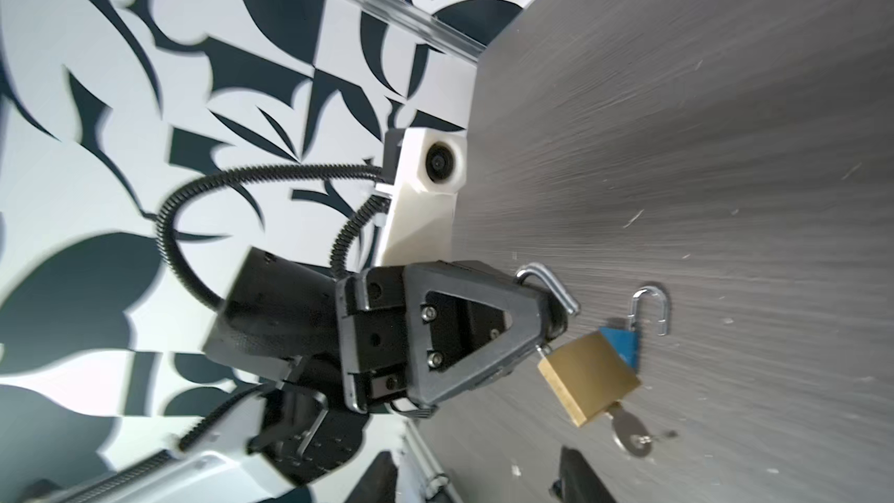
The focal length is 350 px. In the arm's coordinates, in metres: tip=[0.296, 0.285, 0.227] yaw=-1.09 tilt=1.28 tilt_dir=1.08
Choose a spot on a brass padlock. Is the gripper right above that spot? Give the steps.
Brass padlock: pixel (589, 378)
Spot straight below the gripper: (825, 454)
Error right in the image ≈ -0.007 m
Error up in the image ≈ 0.026 m
Image right, in the arm's axes = (cos(yaw), sin(yaw)) = (cos(-1.09), sin(-1.09)) = (0.462, -0.887)
Image up, in the arm's axes = (-sin(yaw), cos(yaw)) = (0.887, 0.462)
Move = error right · image right + error up · image up = -0.007 · (0.462, -0.887) + 0.026 · (0.887, 0.462) = (0.020, 0.018) m
Goal = tip + move = (0.296, 0.285) + (0.020, 0.018) = (0.316, 0.303) m
Length of the move = √(0.020² + 0.018²) = 0.027 m
Lined up (within 0.02 m)? 0.027 ≥ 0.02, so no
